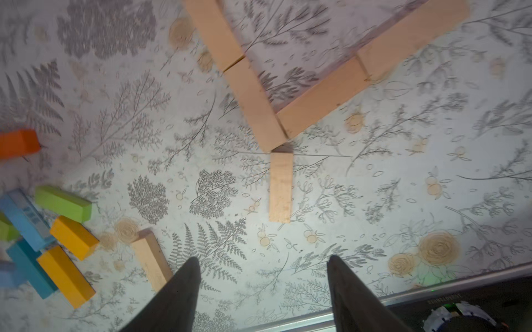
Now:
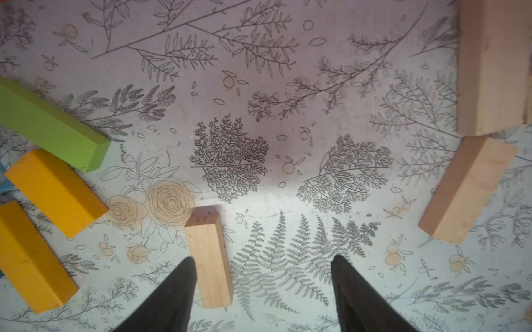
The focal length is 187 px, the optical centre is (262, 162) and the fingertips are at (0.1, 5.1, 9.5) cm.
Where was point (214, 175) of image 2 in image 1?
[143, 210]
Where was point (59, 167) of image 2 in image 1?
[71, 223]
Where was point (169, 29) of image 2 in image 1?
[103, 142]
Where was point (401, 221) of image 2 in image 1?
[258, 214]
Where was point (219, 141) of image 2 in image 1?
[140, 190]
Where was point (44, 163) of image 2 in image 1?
[63, 223]
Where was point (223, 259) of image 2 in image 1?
[157, 259]
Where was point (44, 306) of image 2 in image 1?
[77, 303]
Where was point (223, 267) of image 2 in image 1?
[157, 264]
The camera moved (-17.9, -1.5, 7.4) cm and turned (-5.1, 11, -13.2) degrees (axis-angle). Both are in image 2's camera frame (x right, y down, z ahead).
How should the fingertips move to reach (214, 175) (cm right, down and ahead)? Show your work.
Match in image 1: (143, 210)
Lens distortion: small
With the camera's turn undone = (143, 210) rotated by (5.1, -11, 13.2) degrees = (80, 162)
Parallax in x = 80 − 214 = -134 px
Pixels from centre = 80 − 262 = -182 px
Depth = (focal length × move right − pixels from centre × move ahead) / parallax = (187 × (-17.9) − (-182) × 7.4) / (-134) = (-3347.3 − (-1346.8)) / (-134) = -2000.5 / (-134) = 14.9 cm
Right of the camera ≈ -3.9 cm
Down from the camera ≈ 0.9 cm
Offset = (right, down, depth) − fingertips = (-3.9, 0.9, 14.9) − (0.1, 5.1, 9.5) = (-4.0, -4.2, 5.4) cm
Between the fingers? no
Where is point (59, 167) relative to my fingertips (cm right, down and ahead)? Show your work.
Match in image 1: (71, 223)
Lens distortion: small
With the camera's turn undone = (71, 223) rotated by (5.1, -11, 13.2) degrees = (-27, 158)
Parallax in x = -27 − 59 = -86 px
Pixels from centre = -27 − 262 = -289 px
Depth = (focal length × move right − pixels from centre × move ahead) / parallax = (187 × (-17.9) − (-289) × 7.4) / (-86) = (-3347.3 − (-2138.6)) / (-86) = -1208.7 / (-86) = 14.1 cm
Right of the camera = (x − centre x) × depth / focal length = (59 − 262) × 14.1 / 187 = -15.3 cm
Down from the camera = (y − centre y) × depth / focal length = (167 − 162) × 14.1 / 187 = 0.4 cm
Offset = (right, down, depth) − fingertips = (-15.3, 0.4, 14.1) − (0.1, 5.1, 9.5) = (-15.4, -4.7, 4.6) cm
Between the fingers? no
